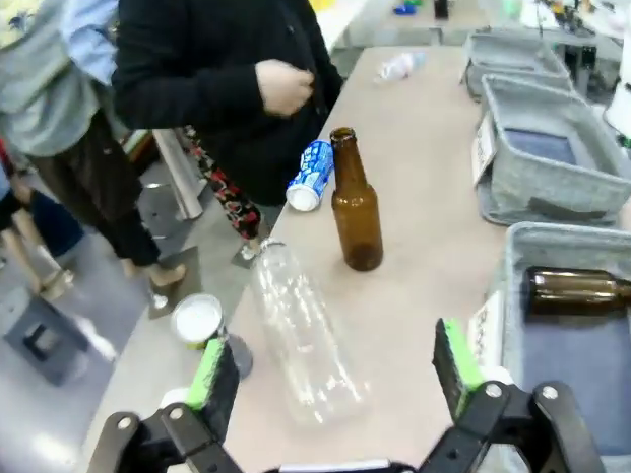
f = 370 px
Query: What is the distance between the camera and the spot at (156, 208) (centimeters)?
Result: Approximately 215 cm
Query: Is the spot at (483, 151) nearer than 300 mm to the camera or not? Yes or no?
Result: No
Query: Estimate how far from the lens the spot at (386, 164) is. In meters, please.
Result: Approximately 0.62 m
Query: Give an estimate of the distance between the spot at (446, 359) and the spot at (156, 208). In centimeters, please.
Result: Approximately 229 cm
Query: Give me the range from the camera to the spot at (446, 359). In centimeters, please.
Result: Approximately 12 cm
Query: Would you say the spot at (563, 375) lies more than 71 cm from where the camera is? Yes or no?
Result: No
